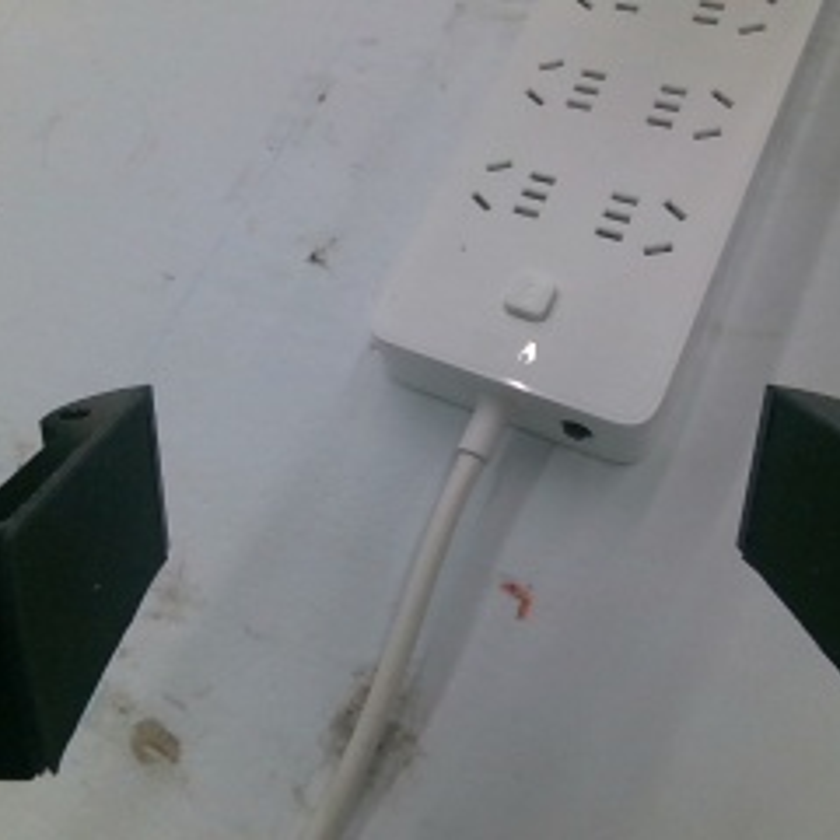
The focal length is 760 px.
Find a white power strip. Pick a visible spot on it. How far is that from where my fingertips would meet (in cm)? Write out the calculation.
Where the fingertips would meet: at (450, 470), depth ≈ 11.4 cm
White power strip: at (537, 309), depth ≈ 20.8 cm
Ahead = object depth - fingertip depth = 20.8 - 11.4 = 9.4 cm
Right of the fingertips ≈ 3.2 cm
Down from the fingertips ≈ -3.8 cm
Distance = sqrt(ahead^2 + right^2 + down^2) = sqrt(9.4^2 + 3.2^2 + (-3.8)^2) = 10.6 cm
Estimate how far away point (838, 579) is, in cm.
8.8
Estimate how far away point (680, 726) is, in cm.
19.1
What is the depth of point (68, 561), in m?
0.08
